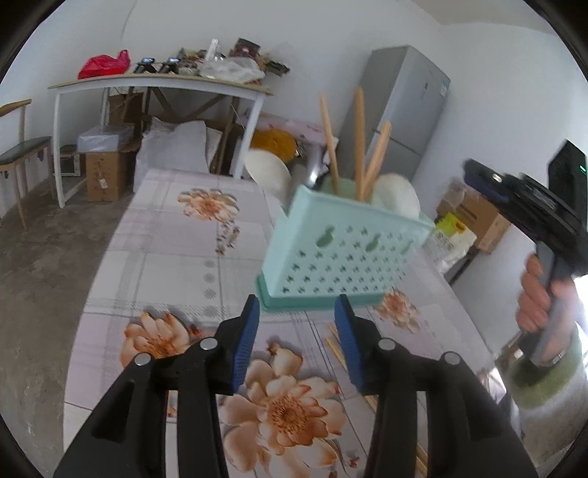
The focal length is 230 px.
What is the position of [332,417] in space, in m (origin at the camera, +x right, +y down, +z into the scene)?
(0.034, 0.153, 0.159)

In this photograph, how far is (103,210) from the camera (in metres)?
0.891

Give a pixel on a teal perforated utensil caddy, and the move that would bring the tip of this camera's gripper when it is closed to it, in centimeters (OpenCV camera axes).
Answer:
(346, 254), offset (5.1, -2.8, 9.0)

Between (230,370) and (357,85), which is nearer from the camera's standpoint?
(230,370)

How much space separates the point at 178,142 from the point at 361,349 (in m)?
1.469

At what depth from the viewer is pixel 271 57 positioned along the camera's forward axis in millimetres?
1457

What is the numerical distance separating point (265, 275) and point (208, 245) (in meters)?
0.104

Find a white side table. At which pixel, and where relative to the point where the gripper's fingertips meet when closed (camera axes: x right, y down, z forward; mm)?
[162,79], offset (-521, -698, 458)

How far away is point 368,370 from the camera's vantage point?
0.067 meters

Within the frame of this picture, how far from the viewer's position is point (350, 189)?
244mm

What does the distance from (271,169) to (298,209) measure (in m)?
0.049

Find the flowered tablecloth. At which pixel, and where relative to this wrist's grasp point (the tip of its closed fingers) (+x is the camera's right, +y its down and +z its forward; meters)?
[176,250], offset (-0.151, -0.031, 0.133)

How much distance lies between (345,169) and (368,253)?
1834 mm

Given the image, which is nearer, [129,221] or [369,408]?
[369,408]

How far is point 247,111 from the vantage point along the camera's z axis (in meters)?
1.814

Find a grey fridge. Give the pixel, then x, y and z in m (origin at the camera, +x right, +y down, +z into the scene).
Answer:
(401, 107), at (0.853, -1.125, 1.406)

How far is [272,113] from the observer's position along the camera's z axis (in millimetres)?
1821

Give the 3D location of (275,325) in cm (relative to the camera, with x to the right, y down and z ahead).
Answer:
(-2.0, 8.2, 22.9)

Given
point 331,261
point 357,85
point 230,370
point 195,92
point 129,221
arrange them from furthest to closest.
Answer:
1. point 357,85
2. point 195,92
3. point 129,221
4. point 331,261
5. point 230,370

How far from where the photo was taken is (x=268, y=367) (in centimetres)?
18.7

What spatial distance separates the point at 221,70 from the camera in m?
0.683
